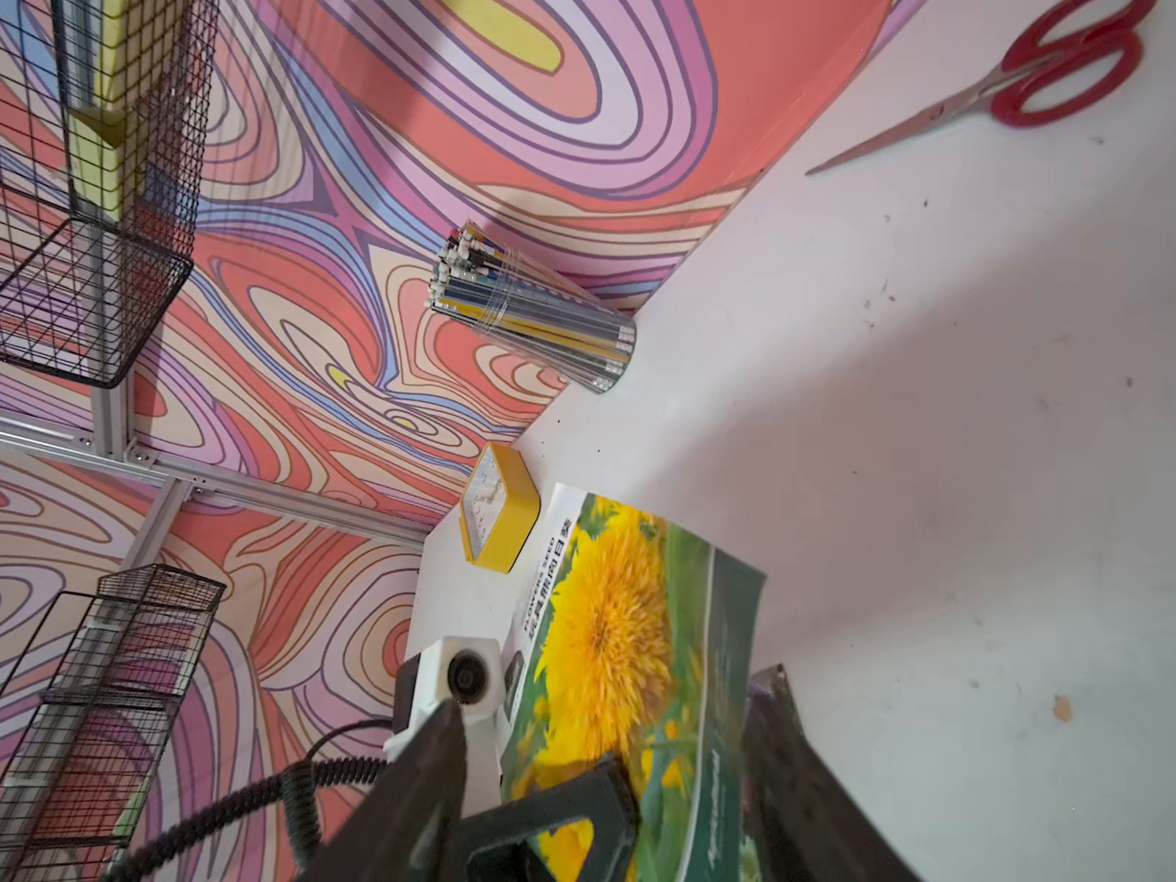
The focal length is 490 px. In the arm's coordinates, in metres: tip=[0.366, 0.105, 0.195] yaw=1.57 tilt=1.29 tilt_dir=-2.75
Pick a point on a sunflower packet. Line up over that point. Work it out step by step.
Sunflower packet: at (635, 617)
Going straight down, the gripper lands at: (997, 778)
Error right in the image ≈ -0.048 m
Error up in the image ≈ 0.040 m
Image right, in the arm's axes = (cos(yaw), sin(yaw)) = (cos(1.57), sin(1.57)) = (0.001, 1.000)
Image up, in the arm's axes = (-sin(yaw), cos(yaw)) = (-1.000, 0.001)
Move = error right × image right + error up × image up = -0.048 × (0.001, 1.000) + 0.040 × (-1.000, 0.001) = (-0.040, -0.048) m
Goal = tip + move = (0.366, 0.105) + (-0.040, -0.048) = (0.326, 0.057) m
Distance to move = √((-0.040)² + (-0.048)²) = 0.062 m
Already lined up (within 0.02 m)? 0.062 ≥ 0.02, so no
